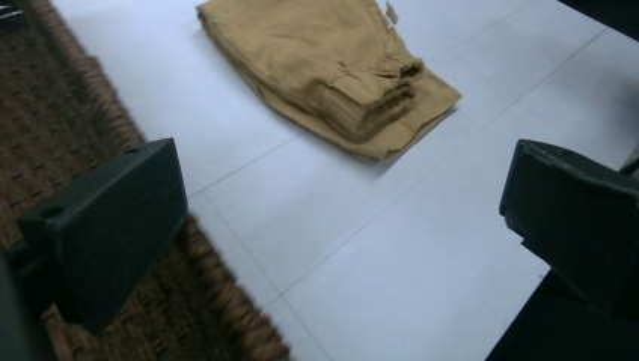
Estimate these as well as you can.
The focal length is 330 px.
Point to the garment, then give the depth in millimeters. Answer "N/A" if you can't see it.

<324, 60>, 268 mm

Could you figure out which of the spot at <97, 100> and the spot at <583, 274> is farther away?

the spot at <97, 100>

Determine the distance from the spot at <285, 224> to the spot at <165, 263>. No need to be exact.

78 mm

